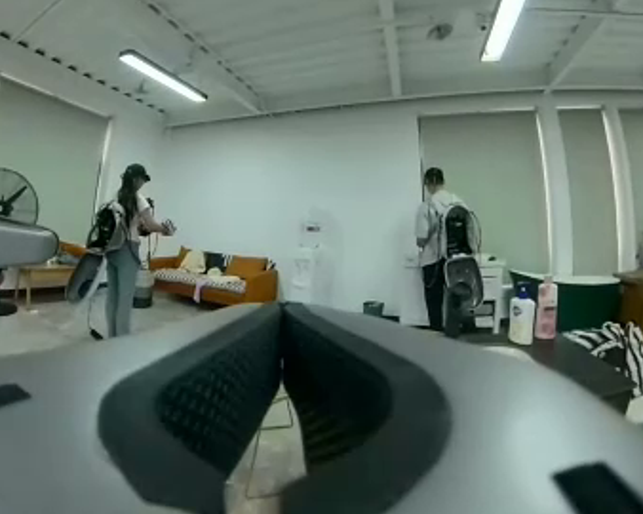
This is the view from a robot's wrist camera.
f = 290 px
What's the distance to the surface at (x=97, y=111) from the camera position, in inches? 113 inches
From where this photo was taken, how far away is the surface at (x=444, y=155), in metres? 3.11 metres
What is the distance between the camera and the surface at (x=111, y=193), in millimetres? 3473 millimetres
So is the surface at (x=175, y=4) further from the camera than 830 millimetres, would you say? yes
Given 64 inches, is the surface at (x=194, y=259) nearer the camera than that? no
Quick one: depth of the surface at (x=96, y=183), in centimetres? 328 centimetres
